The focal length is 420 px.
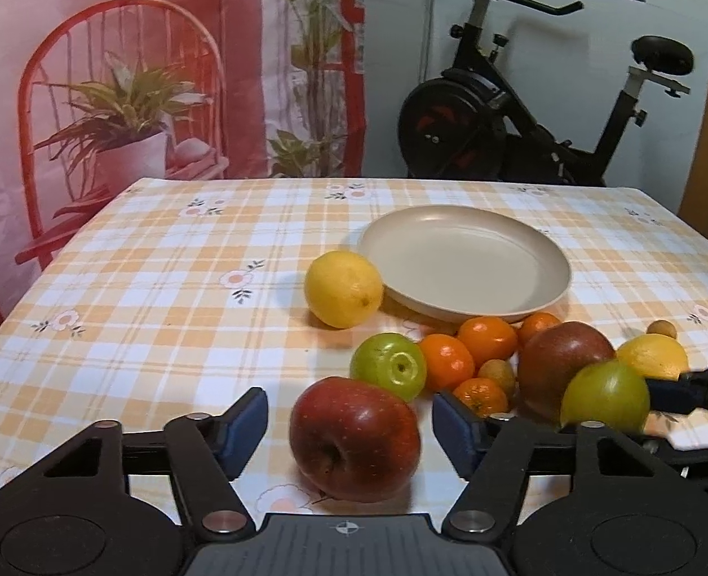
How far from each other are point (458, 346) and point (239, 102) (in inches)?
28.66

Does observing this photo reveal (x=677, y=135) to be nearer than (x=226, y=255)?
No

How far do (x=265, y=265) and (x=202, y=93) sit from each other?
1.620 ft

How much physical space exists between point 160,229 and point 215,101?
0.396 m

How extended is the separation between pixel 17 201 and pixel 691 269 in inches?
36.41

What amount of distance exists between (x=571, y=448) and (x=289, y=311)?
27.5 cm

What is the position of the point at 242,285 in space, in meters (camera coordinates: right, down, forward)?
(-0.098, -0.003, 0.365)

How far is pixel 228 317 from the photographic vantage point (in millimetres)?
328

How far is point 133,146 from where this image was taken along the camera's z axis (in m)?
0.608

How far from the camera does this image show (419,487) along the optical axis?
208 millimetres

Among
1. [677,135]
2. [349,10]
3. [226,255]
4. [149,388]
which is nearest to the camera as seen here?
[149,388]

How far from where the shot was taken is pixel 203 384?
10.53 inches

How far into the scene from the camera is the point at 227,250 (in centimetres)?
41.5

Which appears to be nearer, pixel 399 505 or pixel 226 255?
pixel 399 505

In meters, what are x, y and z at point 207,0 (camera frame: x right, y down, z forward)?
(-0.263, -0.523, 0.599)

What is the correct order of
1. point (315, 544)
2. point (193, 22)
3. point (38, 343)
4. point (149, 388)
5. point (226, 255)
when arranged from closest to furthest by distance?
point (315, 544) < point (149, 388) < point (38, 343) < point (226, 255) < point (193, 22)

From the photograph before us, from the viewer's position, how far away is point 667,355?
0.217m

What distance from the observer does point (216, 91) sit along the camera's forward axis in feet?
2.349

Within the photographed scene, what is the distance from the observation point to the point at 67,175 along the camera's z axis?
1.728 ft

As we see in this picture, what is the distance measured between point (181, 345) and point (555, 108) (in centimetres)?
157.8

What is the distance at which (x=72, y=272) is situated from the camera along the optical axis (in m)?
0.380

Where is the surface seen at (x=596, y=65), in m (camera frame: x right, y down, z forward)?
(0.873, -0.803, 1.178)

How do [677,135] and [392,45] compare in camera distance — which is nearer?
[677,135]
